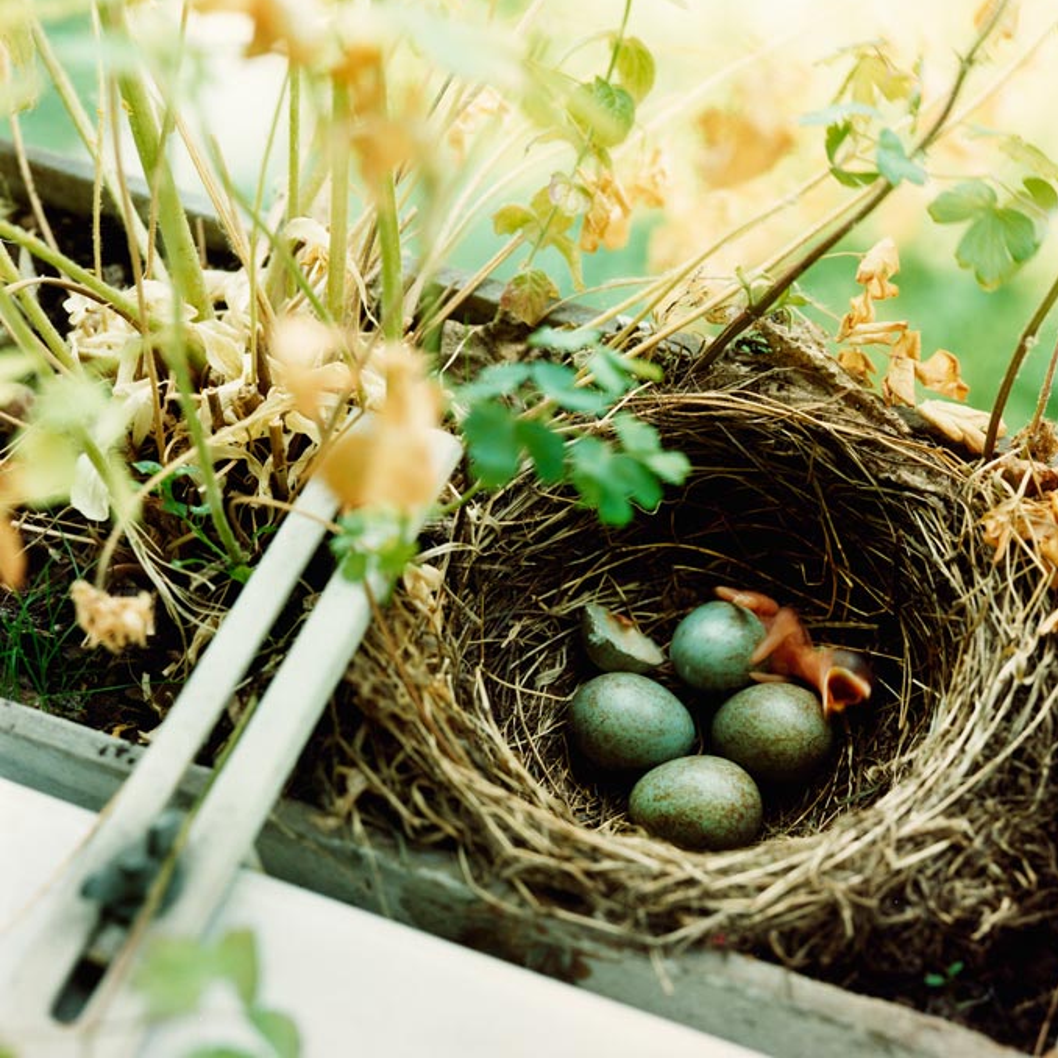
From the viewpoint of this photo, the spot at pixel (902, 423) is 488 mm away.
A straight line from the spot at pixel (161, 848) to the speckled eggshell at (698, 804) would be 130 mm long.
Between the speckled eggshell at (698, 804) and the spot at pixel (161, 848), the one lying at greater depth is the speckled eggshell at (698, 804).
